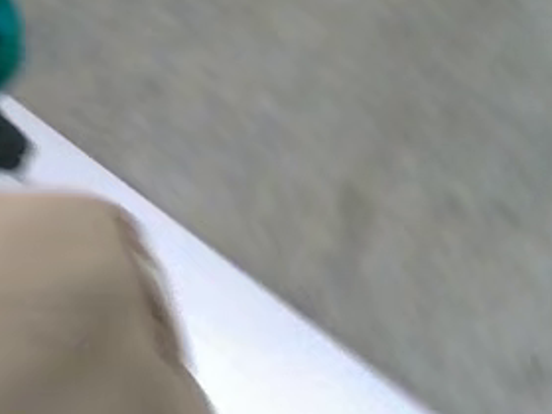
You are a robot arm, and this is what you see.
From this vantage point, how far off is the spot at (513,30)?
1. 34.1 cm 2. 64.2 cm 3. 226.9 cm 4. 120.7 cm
2.
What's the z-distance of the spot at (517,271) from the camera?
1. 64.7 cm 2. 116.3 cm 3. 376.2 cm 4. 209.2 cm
1.
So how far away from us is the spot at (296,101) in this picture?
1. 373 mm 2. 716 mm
2.
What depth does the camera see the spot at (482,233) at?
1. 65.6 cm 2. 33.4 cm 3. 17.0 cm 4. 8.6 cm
1.
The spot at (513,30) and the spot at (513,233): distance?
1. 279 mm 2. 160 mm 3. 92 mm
2.
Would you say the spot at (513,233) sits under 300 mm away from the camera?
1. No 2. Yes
1.
